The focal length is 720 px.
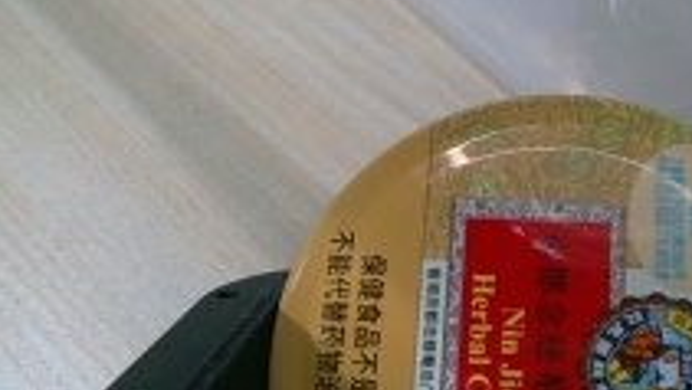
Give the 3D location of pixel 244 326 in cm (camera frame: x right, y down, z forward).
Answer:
(-1.1, 1.4, 8.0)

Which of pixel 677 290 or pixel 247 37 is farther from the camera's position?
pixel 247 37

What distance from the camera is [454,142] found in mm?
79

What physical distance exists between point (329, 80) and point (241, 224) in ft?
0.09

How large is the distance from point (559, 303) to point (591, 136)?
0.02 meters

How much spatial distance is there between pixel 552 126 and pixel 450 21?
0.172 ft

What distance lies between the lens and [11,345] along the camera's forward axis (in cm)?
12.2

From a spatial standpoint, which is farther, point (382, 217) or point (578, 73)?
point (578, 73)

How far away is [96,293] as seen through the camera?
12.2 centimetres

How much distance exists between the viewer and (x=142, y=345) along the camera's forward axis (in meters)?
0.12

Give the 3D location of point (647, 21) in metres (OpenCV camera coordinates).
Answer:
(0.051, -0.030, 0.117)

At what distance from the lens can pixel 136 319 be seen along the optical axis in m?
0.12

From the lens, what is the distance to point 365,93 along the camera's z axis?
12.3cm

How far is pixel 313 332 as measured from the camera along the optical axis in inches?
2.99

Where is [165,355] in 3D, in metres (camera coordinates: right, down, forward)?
(-0.018, 0.016, 0.074)

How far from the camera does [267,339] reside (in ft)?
0.27

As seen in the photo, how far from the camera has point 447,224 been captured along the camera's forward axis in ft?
0.25

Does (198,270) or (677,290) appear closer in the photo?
(677,290)

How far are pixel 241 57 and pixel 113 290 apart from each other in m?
0.04

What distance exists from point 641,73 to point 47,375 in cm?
10.7
